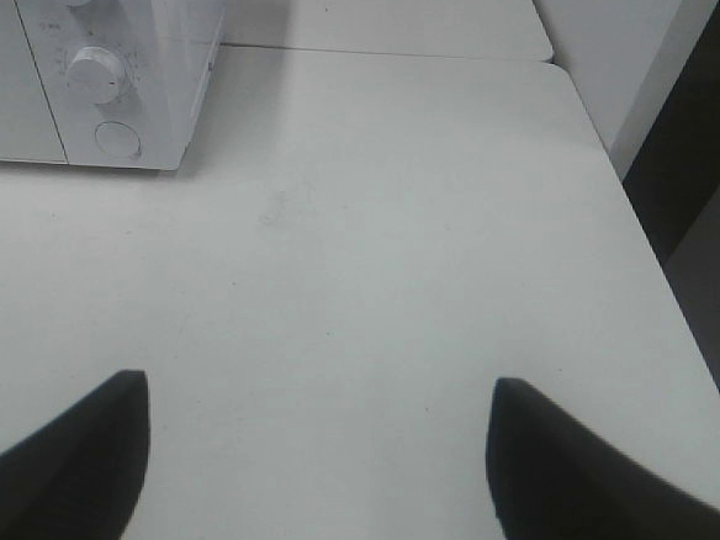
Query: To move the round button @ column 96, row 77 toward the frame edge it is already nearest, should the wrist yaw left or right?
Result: right
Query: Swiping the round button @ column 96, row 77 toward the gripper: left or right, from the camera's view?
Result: right
